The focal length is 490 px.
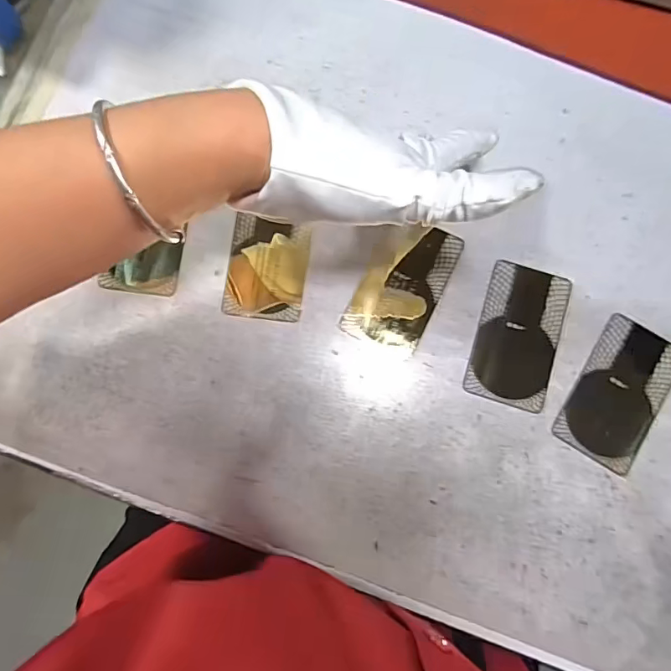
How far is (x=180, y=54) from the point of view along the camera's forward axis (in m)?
0.330

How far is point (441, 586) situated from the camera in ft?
0.914

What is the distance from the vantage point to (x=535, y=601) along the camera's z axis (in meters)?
0.280

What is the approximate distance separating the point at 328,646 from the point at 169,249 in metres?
0.232

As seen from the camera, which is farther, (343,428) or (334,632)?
(343,428)

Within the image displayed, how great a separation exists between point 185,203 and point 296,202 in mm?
46

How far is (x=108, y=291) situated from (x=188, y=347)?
0.061m

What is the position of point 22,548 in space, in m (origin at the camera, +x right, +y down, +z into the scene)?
(-0.631, 0.428, 0.982)

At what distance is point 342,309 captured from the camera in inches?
11.95

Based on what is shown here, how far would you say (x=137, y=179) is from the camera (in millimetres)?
181

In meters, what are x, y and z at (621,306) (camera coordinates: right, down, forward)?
(0.178, -0.018, 0.309)

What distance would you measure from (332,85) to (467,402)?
226 millimetres

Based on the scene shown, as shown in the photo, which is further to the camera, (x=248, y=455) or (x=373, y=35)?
(x=373, y=35)

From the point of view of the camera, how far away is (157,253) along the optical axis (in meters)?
0.306

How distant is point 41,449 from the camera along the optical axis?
0.286 meters

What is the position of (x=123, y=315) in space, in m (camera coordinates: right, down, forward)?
(-0.131, -0.012, 0.299)

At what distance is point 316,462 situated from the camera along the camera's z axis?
0.288m

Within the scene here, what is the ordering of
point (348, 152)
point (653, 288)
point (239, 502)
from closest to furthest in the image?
point (348, 152), point (239, 502), point (653, 288)

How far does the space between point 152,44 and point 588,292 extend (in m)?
0.333

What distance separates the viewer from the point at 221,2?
339 mm

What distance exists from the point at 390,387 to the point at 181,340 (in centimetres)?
13.1

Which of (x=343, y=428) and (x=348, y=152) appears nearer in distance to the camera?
(x=348, y=152)

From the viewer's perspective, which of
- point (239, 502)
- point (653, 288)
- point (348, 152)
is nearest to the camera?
point (348, 152)
